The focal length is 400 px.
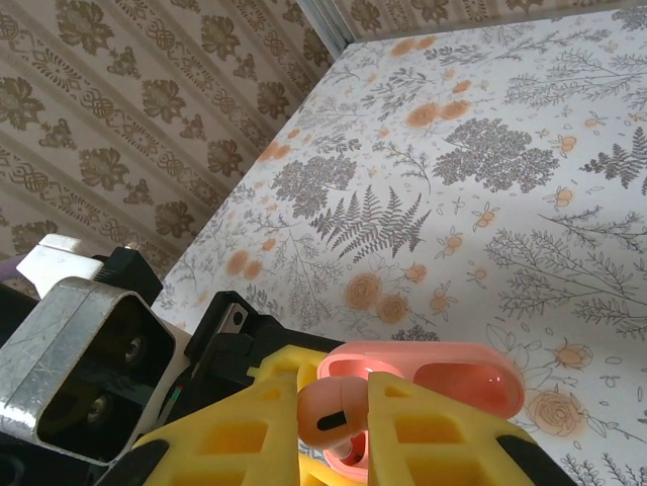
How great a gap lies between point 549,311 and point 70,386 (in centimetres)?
29.0

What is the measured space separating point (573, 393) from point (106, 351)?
0.871 ft

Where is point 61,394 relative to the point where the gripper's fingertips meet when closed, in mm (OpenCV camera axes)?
(-65, 1, 1)

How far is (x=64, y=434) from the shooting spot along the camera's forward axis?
9.8 centimetres

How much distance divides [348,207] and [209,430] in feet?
1.345

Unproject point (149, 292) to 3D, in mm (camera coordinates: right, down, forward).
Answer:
(-62, 17, 137)

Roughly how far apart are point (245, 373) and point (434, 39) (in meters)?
0.568

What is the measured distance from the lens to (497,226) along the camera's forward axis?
34.2 centimetres

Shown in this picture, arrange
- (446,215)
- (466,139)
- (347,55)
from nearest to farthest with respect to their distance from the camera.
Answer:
(446,215) < (466,139) < (347,55)

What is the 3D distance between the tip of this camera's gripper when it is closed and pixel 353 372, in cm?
3.1

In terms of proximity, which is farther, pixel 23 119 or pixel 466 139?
pixel 23 119

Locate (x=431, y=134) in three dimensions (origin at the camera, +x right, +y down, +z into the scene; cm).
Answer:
(12.1, -12.6, 45.7)

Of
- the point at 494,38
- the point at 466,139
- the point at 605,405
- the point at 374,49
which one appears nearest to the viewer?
the point at 605,405

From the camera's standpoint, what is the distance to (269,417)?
0.071m

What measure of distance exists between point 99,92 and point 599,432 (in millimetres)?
682

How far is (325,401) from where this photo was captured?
0.276 feet

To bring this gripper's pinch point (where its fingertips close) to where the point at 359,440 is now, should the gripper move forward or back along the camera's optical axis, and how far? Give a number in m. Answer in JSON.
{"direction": "forward", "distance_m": 0.029}

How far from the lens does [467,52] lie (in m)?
0.502

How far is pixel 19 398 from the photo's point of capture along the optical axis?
91mm

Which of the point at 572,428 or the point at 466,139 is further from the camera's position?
the point at 466,139

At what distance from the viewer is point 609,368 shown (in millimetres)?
243

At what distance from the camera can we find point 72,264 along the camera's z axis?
0.128m

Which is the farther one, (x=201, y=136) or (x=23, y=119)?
(x=201, y=136)

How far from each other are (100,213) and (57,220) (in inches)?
2.31

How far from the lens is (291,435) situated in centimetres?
6.5

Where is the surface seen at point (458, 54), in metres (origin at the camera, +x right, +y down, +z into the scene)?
(0.172, -0.245, 0.510)

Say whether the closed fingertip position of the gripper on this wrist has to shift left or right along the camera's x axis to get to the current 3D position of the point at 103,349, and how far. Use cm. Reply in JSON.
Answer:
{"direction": "left", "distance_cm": 6.1}
